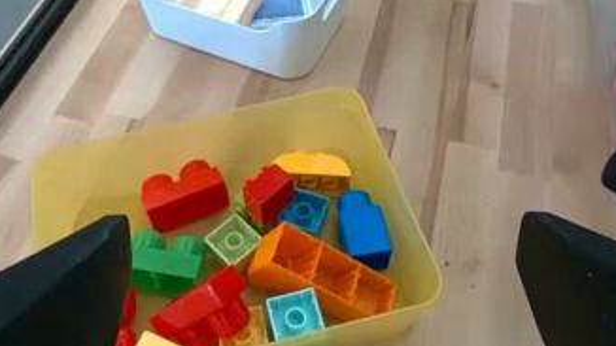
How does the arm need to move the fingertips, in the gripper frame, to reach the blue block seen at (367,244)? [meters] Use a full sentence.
To bring the fingertips to the blue block seen at (367,244), the gripper must move 0.055m to the right, 0.169m down and 0.284m forward.
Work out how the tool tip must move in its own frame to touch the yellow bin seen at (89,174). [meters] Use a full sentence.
In the end effector's own frame, reaching the yellow bin seen at (89,174) takes a move of 0.156m to the left, 0.142m down and 0.344m forward.
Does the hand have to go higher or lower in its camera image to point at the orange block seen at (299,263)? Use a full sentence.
Judging by the wrist camera, the tool tip reaches alignment with the orange block seen at (299,263) by moving down.
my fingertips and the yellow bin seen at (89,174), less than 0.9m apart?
yes
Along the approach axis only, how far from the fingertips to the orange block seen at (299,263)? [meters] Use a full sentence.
Looking down the gripper's axis, the fingertips are behind the orange block seen at (299,263) by 0.263m.
